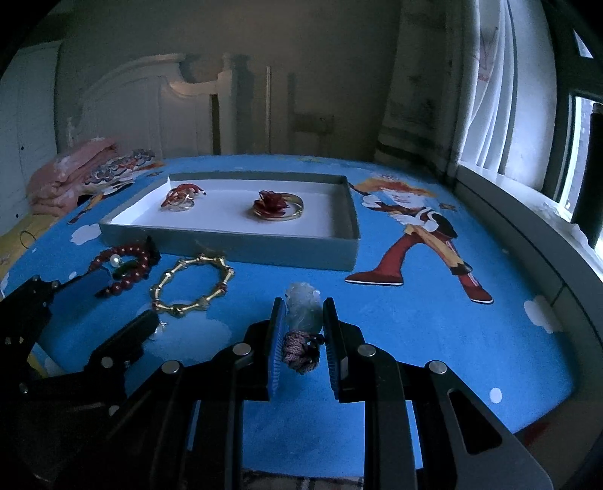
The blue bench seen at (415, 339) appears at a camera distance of 14.1 centimetres.
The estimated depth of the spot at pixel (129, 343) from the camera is 9.4 centimetres.
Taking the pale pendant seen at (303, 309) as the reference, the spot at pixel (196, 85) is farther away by 68.6 centimetres.
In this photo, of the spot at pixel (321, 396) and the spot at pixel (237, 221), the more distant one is the spot at pixel (237, 221).
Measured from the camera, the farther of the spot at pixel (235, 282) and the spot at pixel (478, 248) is the spot at pixel (478, 248).
